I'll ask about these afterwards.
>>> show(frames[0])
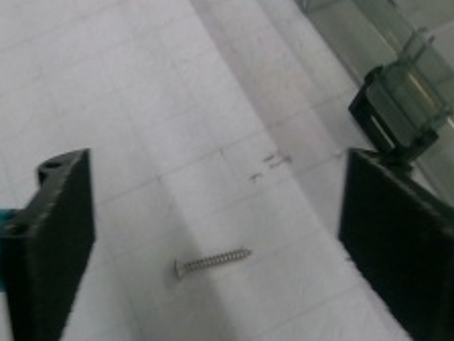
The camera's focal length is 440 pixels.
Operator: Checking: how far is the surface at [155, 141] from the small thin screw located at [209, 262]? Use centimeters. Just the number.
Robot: 4.7
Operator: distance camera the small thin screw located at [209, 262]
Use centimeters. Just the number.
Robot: 14.1
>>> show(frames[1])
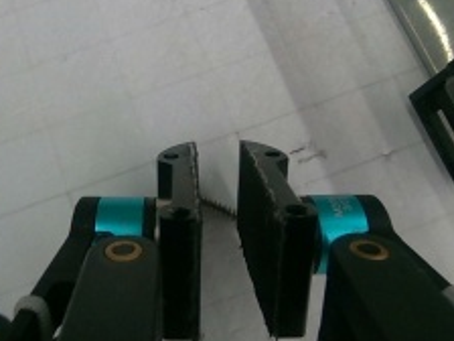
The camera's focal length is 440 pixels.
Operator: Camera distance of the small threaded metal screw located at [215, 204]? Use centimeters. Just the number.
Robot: 11.6
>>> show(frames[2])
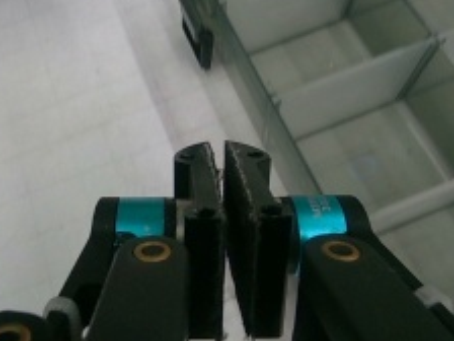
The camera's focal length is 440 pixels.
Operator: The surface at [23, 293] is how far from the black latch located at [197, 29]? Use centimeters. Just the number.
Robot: 13.0
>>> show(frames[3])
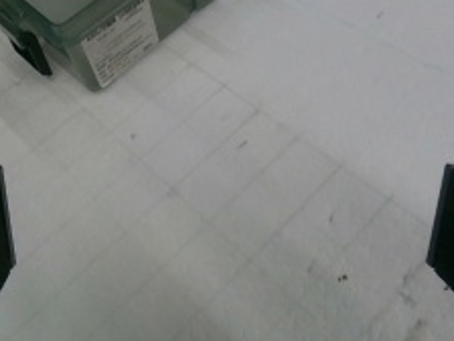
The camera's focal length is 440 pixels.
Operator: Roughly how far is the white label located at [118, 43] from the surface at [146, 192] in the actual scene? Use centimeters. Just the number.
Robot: 6.3
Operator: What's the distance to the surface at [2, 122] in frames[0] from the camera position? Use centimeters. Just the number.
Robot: 15.8
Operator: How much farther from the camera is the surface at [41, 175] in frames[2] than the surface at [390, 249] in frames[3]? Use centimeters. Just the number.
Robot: 4.0
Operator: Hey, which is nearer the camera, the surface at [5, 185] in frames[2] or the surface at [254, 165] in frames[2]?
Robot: surface at [254, 165] in frames[2]
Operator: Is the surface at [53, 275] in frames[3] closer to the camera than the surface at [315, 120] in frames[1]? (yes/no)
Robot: no
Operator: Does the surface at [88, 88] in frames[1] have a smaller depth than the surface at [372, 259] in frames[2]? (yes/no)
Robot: no
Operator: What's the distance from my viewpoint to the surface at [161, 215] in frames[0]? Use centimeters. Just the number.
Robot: 14.6
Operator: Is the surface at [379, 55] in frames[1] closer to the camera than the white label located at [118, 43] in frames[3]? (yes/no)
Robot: yes
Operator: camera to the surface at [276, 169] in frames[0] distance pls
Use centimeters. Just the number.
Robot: 15.3
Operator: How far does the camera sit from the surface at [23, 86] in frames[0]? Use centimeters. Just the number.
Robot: 16.4
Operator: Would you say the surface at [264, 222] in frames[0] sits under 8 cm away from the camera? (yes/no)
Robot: no
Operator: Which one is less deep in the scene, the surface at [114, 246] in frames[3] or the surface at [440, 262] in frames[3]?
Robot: surface at [440, 262] in frames[3]
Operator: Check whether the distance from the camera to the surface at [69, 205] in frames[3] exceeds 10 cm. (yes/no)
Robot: yes
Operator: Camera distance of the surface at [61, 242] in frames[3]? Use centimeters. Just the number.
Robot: 15.7
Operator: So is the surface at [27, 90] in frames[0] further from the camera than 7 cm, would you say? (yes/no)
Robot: yes
